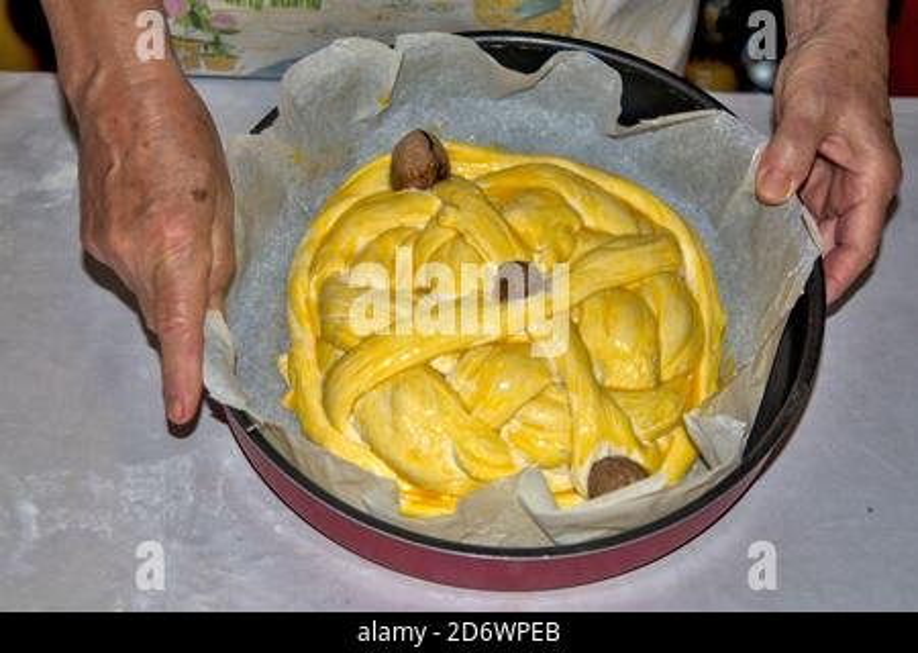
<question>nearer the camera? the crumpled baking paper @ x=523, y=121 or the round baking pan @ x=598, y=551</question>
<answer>the round baking pan</answer>
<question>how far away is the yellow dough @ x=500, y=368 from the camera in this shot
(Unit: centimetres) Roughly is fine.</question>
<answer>approximately 91 cm</answer>
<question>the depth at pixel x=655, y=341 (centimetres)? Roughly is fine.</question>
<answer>approximately 94 cm</answer>
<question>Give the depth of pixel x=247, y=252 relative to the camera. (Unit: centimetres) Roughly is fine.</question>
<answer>approximately 98 cm</answer>
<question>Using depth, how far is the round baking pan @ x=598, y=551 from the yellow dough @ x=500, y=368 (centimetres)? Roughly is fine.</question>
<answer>approximately 10 cm</answer>
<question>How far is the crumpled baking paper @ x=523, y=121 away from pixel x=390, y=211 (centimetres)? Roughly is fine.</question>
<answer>approximately 11 cm</answer>
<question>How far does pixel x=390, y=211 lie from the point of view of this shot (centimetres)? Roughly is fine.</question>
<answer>approximately 98 cm</answer>
